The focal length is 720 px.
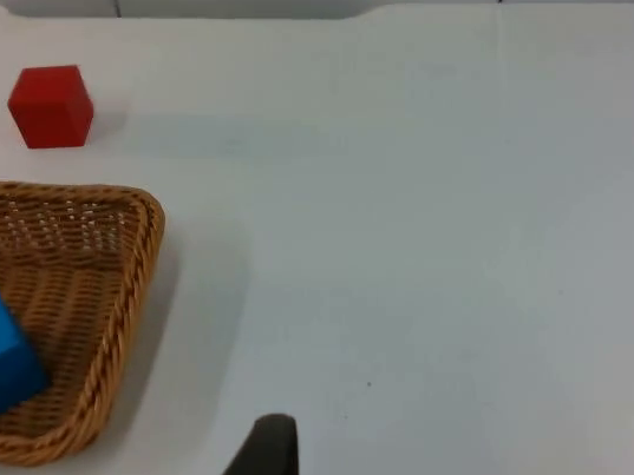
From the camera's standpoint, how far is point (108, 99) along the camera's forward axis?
66.4 cm

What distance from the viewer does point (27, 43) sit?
2.415 ft

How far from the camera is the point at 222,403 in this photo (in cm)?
44.1

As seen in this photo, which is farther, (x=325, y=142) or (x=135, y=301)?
(x=325, y=142)

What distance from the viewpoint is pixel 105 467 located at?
417 millimetres

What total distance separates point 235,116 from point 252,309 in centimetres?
21.6

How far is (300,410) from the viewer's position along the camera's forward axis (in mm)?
433

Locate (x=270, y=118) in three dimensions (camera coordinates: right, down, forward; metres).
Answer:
(-0.040, -0.103, 0.630)

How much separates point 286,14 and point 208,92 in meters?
0.17

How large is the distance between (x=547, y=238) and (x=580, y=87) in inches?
7.29

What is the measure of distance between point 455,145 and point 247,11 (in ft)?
1.03

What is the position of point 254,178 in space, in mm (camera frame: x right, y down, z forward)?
(-50, -47, 579)

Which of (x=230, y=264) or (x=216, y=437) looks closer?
(x=216, y=437)

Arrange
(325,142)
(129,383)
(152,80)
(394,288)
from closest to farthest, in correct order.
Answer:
(129,383)
(394,288)
(325,142)
(152,80)

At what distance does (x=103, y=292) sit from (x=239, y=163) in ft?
0.54

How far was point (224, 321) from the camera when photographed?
1.586 feet

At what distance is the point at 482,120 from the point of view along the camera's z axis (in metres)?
0.61

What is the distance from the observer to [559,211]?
1.744 ft

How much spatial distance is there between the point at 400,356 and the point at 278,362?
0.258 feet

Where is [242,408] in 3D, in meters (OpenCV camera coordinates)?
(-0.046, 0.105, 0.437)

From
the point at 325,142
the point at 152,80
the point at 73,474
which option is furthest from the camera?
the point at 152,80

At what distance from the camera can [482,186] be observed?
55.5 cm

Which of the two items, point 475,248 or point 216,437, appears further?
point 475,248
